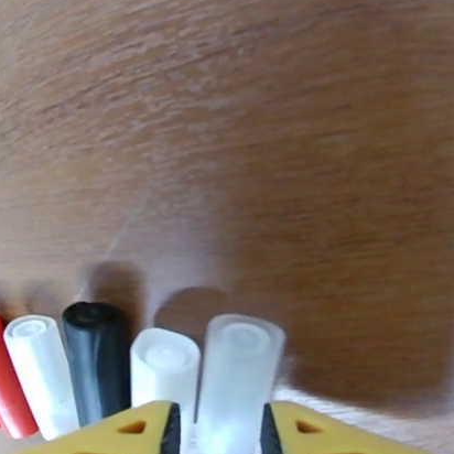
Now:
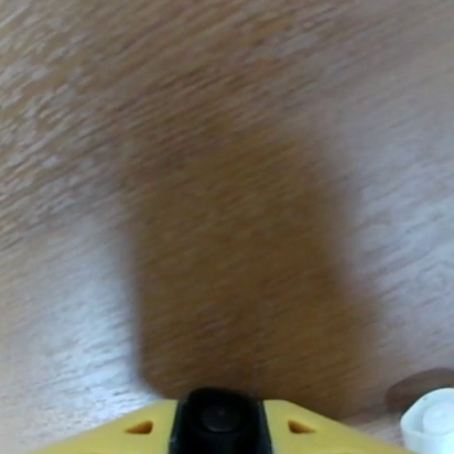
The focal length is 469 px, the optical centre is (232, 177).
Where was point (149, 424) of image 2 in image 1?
on the gripper
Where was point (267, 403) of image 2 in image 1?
on the gripper
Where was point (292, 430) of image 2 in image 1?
on the gripper
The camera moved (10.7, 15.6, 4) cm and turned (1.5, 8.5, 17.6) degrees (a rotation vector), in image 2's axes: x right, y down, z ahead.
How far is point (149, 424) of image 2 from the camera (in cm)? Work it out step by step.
Same point in image 1: it moves with the camera, so can't triangulate
Depth by eye ≈ 7.6 cm
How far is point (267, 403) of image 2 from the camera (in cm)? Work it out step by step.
Same point in image 1: it moves with the camera, so can't triangulate
Depth by eye ≈ 8.4 cm
